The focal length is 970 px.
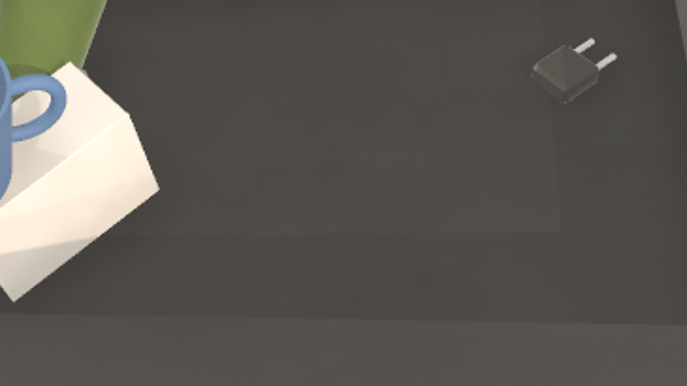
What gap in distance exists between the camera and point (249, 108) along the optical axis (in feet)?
2.364

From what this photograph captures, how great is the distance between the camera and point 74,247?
0.652 m

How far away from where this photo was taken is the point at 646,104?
27.18 inches

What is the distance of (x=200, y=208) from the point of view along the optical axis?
0.672m
